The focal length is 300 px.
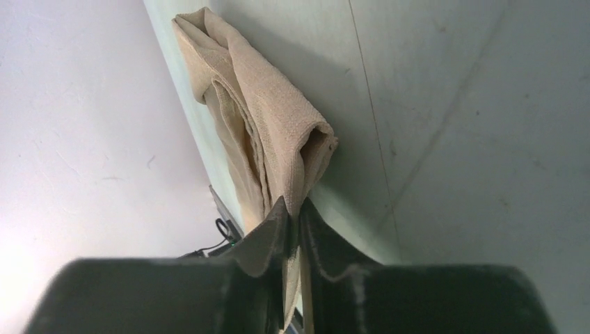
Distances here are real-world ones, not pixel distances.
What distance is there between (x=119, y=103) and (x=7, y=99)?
19.6cm

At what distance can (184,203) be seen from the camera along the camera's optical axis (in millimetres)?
820

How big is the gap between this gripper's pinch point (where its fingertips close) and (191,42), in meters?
0.113

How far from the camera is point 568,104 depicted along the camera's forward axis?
0.164 feet

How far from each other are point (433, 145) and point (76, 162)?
812 millimetres

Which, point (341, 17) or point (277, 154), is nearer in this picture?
point (341, 17)

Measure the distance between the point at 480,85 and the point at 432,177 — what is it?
2.9 cm

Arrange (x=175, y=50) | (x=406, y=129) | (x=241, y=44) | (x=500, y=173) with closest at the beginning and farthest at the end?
(x=500, y=173) < (x=406, y=129) < (x=241, y=44) < (x=175, y=50)

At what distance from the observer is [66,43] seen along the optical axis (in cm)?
62.2

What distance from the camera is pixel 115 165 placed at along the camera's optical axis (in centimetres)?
72.1

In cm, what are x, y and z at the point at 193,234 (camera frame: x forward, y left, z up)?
(85.6, 29.9, -19.3)

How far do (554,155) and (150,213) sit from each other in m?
0.861

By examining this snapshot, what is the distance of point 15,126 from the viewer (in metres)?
0.619

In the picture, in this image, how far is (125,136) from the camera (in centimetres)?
71.5

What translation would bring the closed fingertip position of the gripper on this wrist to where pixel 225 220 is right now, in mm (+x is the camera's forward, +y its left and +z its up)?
(520, 159, -101)

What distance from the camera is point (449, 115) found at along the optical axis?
0.072 meters

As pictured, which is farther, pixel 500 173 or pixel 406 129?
pixel 406 129

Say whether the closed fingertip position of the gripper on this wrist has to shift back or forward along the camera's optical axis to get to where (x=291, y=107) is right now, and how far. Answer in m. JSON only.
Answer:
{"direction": "back", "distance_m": 0.029}

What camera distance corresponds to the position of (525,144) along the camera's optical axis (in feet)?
0.192

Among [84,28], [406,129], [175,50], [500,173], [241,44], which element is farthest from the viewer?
[84,28]

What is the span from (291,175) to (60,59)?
0.744 meters

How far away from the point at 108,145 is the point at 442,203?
790 mm

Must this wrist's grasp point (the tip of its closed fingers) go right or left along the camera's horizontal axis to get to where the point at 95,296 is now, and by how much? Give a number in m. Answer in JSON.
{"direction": "left", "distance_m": 0.019}

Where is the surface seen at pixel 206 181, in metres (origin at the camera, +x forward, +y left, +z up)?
(0.834, 0.254, -0.039)

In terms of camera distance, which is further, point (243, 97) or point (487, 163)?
point (243, 97)

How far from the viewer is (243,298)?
32mm

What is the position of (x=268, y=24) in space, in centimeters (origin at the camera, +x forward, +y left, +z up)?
(14.0, 1.3, 6.7)
